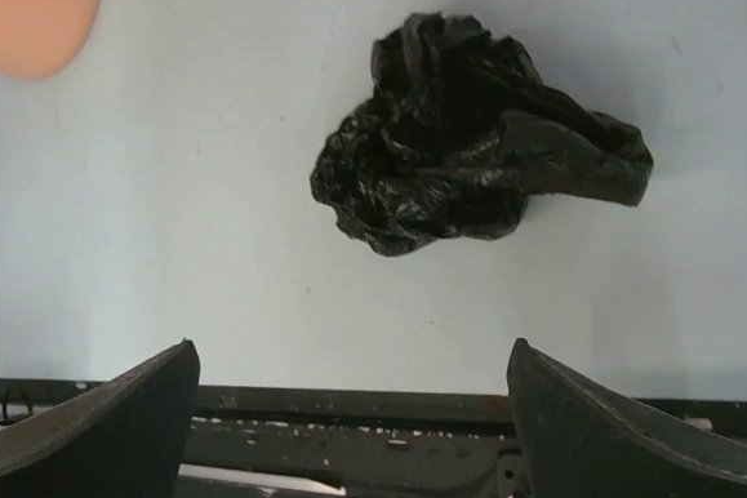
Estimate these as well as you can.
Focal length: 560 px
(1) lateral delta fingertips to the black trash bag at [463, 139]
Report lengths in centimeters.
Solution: right: 6.5cm
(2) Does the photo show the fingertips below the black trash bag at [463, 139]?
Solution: yes
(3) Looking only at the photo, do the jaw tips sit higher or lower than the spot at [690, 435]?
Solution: higher
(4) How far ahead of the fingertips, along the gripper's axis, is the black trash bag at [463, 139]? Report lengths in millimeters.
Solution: about 195mm
